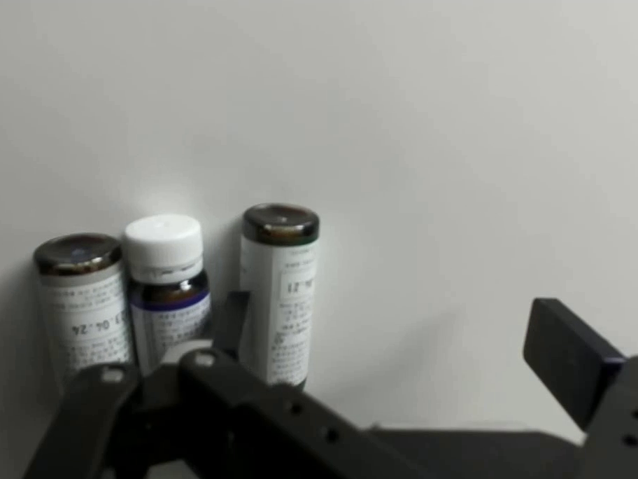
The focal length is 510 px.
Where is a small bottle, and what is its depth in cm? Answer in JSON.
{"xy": [161, 239], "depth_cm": 14.3}
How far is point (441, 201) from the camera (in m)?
0.178
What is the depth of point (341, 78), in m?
0.154
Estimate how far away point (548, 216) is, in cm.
19.1
